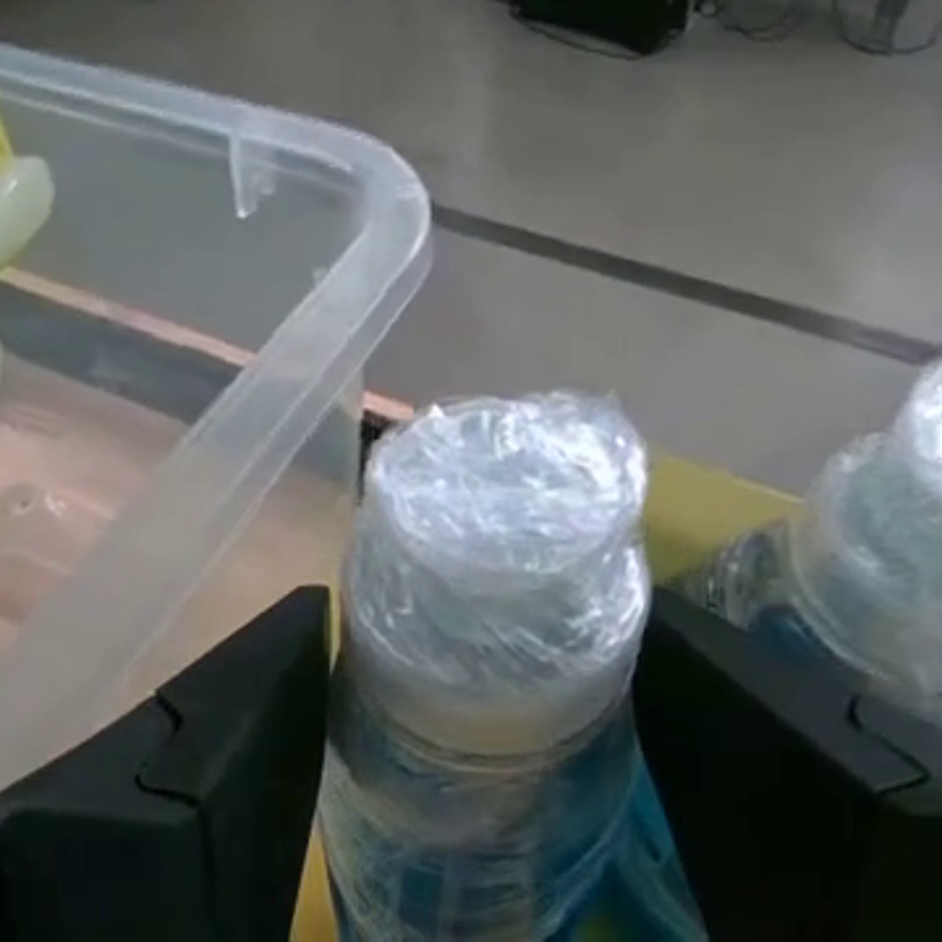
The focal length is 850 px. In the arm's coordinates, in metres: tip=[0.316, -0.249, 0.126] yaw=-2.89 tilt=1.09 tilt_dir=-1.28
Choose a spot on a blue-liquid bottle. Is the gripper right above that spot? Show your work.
Blue-liquid bottle: at (498, 524)
Spot straight below the gripper: (491, 614)
Gap right in the picture ≈ 0.000 m
Gap up in the picture ≈ -0.006 m (as if seen from straight overhead; perspective puts the point's pixel above the landing spot)
Picture right, in the arm's axes = (cos(yaw), sin(yaw)) = (cos(-2.89), sin(-2.89)) = (-0.969, -0.249)
Picture up, in the arm's axes = (-sin(yaw), cos(yaw)) = (0.249, -0.969)
Move = gap right × picture right + gap up × picture up = 0.000 × (-0.969, -0.249) + (-0.006) × (0.249, -0.969) = (-0.001, 0.006) m
Target = tip + move = (0.316, -0.249) + (-0.001, 0.006) = (0.315, -0.243) m
Length of the move = √((-0.001)² + 0.006²) = 0.006 m
Lined up (within 0.02 m)? 0.006 < 0.02, so yes
